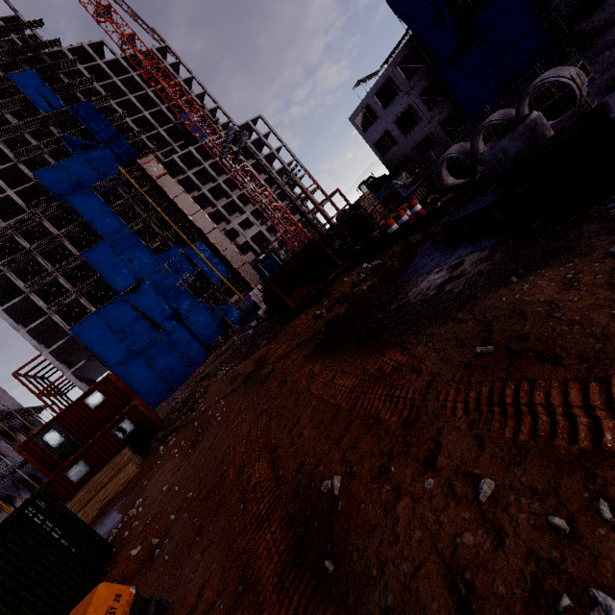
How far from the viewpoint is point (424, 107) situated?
116ft

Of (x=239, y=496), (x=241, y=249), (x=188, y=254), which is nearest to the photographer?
(x=239, y=496)

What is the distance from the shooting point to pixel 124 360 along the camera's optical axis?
4469 cm

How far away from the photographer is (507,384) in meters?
3.32

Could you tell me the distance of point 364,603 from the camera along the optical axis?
101 inches

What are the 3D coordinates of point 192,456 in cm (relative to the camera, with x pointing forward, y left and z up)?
(1020, 381, -496)

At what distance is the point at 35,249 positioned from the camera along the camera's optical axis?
4397cm

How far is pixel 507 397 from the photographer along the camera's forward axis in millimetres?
3215

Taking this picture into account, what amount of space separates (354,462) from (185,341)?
162 ft

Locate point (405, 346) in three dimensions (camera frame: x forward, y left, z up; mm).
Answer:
(5828, -1867, -738)

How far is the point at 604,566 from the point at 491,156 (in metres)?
9.99

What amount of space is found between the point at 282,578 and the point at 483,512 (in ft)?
8.26

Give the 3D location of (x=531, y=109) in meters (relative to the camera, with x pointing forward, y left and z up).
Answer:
(26.25, -19.15, 16.94)

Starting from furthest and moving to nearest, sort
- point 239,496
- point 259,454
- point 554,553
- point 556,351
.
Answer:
point 259,454 > point 239,496 > point 556,351 > point 554,553

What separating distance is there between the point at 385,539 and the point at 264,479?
3.28m

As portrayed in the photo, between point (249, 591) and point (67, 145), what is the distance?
69.7m

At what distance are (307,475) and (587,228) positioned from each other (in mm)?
5687

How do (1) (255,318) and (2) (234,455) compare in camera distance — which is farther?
(1) (255,318)

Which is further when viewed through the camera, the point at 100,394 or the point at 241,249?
the point at 241,249

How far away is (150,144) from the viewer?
6006cm

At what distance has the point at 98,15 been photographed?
47.2 m

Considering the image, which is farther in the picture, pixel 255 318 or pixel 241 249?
pixel 241 249

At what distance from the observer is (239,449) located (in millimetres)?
7602
